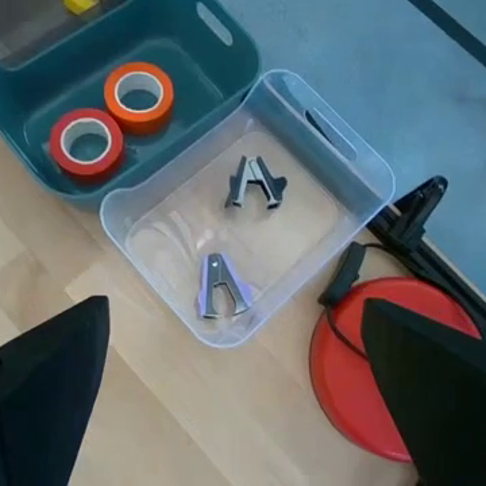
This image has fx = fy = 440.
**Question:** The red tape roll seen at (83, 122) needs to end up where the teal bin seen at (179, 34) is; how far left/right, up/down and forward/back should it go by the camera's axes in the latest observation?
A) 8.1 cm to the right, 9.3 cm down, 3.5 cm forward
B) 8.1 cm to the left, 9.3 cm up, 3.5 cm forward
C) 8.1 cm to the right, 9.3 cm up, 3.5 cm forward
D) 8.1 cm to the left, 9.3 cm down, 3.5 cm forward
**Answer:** C)

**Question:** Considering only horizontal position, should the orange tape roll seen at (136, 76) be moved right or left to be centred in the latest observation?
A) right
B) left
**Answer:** A)

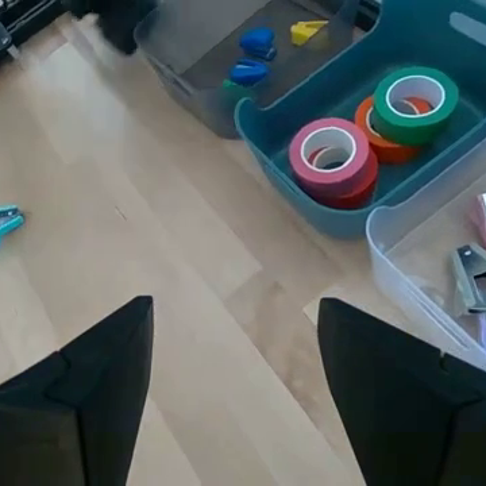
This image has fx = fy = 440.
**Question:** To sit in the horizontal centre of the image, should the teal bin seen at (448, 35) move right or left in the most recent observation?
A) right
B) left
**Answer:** B)

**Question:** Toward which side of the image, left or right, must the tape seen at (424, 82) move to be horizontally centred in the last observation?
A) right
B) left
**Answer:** B)

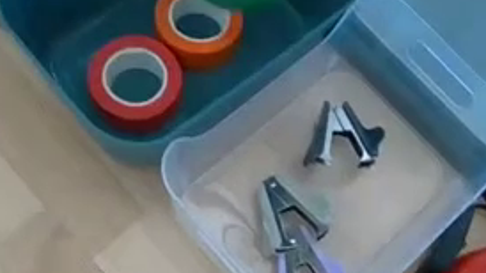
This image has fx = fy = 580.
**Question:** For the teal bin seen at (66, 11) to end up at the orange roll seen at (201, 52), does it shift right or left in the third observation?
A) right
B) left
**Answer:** A)

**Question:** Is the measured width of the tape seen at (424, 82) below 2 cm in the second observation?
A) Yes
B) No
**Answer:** B)

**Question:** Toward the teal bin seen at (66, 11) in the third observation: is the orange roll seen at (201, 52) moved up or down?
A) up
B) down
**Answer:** A)

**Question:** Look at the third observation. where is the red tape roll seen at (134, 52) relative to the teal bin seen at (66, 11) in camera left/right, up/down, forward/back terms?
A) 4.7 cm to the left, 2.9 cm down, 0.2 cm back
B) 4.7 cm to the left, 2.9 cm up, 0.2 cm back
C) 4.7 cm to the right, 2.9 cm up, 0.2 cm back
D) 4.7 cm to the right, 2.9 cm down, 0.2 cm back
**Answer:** D)

